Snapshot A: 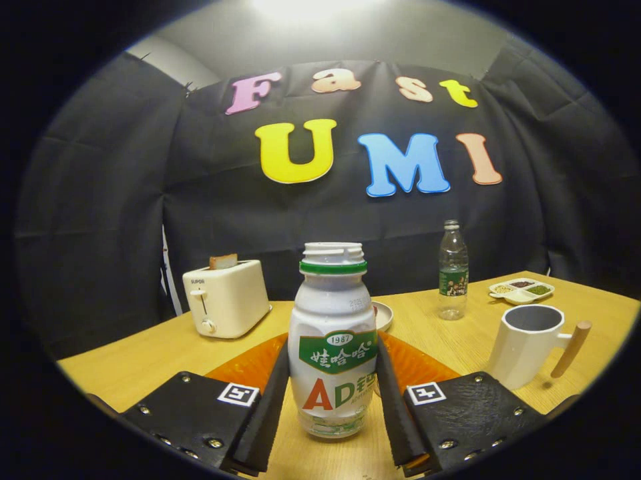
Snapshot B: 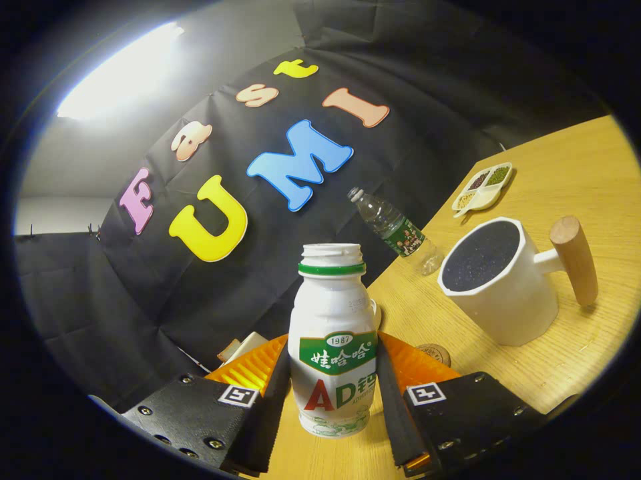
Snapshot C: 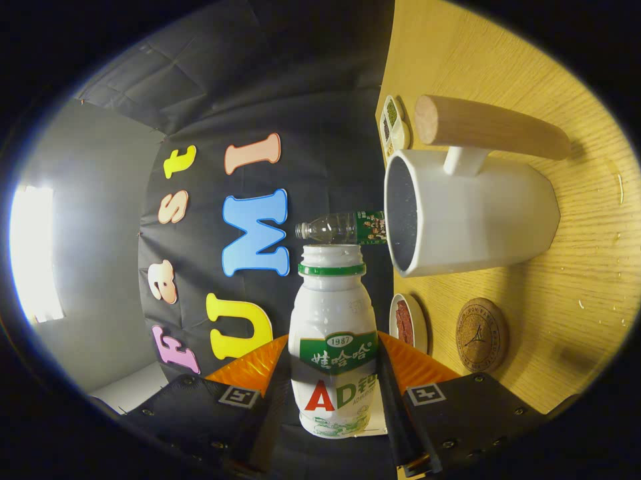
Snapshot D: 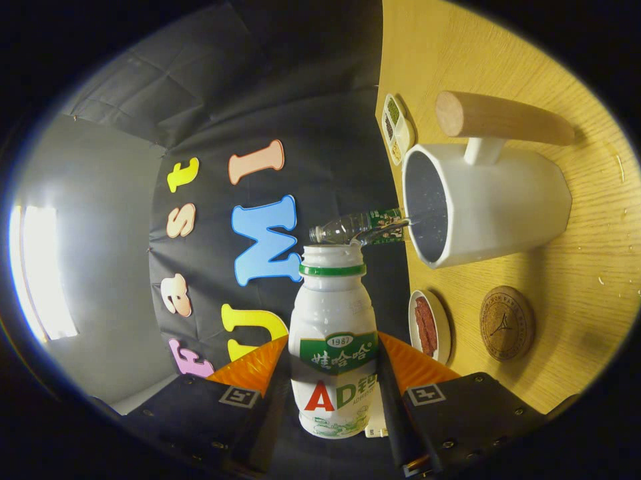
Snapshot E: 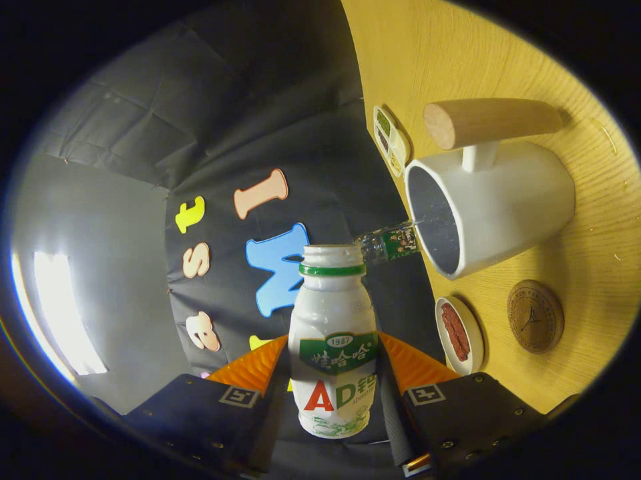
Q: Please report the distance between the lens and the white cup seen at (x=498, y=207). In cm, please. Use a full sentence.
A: The white cup seen at (x=498, y=207) is at a depth of 7.0 cm.
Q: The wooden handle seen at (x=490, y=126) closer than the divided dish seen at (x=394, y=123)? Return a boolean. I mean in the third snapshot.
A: true
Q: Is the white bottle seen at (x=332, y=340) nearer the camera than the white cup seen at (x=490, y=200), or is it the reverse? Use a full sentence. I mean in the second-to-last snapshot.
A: Of the white bottle seen at (x=332, y=340) and the white cup seen at (x=490, y=200), the lower depth value goes to the white cup.
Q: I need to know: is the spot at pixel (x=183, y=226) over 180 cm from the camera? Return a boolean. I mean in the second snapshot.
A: false
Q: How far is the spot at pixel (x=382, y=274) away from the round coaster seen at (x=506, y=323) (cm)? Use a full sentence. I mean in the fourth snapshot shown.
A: Between the spot at pixel (x=382, y=274) and the round coaster seen at (x=506, y=323), the distance is 60.9 cm.
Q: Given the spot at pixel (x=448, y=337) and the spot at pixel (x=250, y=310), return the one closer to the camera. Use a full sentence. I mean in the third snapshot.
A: Checking the spot at pixel (x=448, y=337) against the spot at pixel (x=250, y=310), the one with less depth is the spot at pixel (x=448, y=337).
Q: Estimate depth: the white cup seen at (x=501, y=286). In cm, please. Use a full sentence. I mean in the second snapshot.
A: By my estimate, the white cup seen at (x=501, y=286) is 9.0 cm from the camera.
